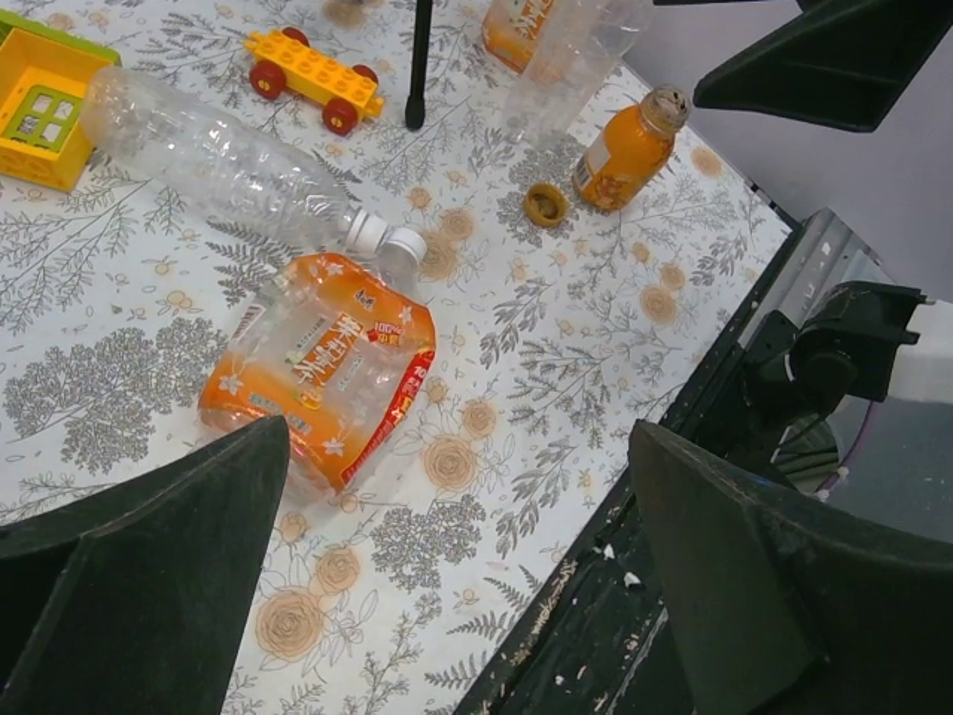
What depth does the camera see the bottle at (x=630, y=152) at? -> 50.0 cm.
What width must the gripper clear to close on the bottle at (x=630, y=152)? -> 6.1 cm.
